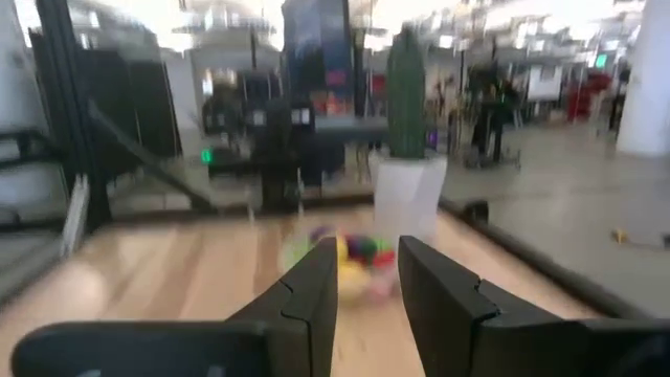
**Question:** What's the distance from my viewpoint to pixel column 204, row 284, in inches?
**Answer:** Looks like 19.1 in.

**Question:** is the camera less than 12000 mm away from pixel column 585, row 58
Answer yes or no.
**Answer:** Yes

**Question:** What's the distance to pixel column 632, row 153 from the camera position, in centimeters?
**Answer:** Estimated at 507.3 cm.

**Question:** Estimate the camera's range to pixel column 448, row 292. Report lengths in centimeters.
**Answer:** Somewhere near 6.8 cm.

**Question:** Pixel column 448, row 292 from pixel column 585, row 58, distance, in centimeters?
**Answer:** Looks like 654.6 cm.

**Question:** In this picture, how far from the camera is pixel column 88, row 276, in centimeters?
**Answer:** The depth is 50.7 cm.

